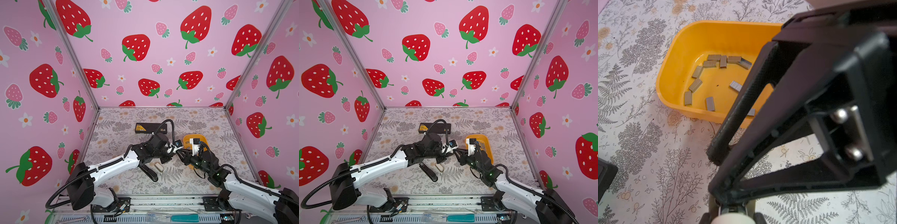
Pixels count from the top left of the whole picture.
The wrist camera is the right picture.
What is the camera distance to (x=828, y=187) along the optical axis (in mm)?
85

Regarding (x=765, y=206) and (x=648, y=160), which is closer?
(x=765, y=206)

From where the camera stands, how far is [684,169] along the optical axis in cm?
27.6

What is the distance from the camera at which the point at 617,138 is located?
0.309 meters

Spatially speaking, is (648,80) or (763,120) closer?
(763,120)

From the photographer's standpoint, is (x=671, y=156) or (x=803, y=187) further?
(x=671, y=156)

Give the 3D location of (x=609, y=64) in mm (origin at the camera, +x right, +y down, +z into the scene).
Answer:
(-325, -103, 387)

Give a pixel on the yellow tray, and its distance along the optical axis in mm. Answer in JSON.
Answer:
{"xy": [680, 53], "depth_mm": 317}

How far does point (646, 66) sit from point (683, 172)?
0.243 meters

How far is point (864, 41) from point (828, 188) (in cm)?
6.2

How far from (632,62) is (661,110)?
0.152 meters

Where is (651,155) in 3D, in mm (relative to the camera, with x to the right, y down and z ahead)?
(-170, 73, 290)

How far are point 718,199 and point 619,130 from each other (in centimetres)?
32.6

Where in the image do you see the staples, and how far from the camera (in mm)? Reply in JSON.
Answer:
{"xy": [714, 63], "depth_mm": 348}

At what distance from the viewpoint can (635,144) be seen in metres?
0.301

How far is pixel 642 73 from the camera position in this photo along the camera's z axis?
0.366 meters

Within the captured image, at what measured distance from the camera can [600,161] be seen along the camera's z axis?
26.9cm

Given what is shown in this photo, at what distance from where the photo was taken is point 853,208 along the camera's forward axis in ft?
0.784

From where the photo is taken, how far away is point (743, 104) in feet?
0.354
